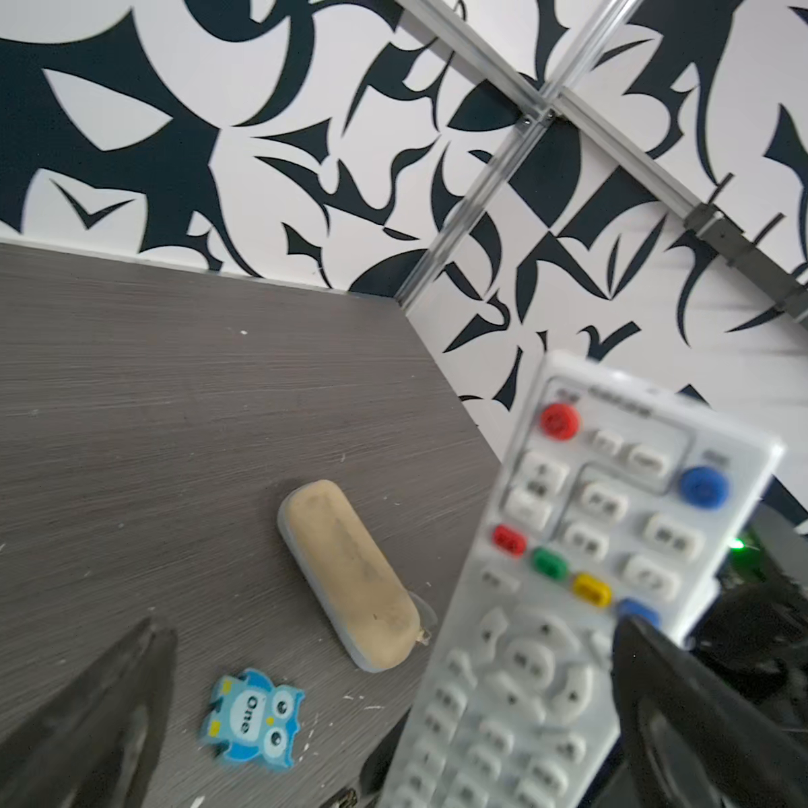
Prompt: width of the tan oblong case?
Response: Roughly 0.075 m

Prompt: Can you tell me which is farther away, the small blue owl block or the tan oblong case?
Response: The tan oblong case

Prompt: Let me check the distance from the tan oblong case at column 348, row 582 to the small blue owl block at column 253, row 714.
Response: Roughly 0.122 m

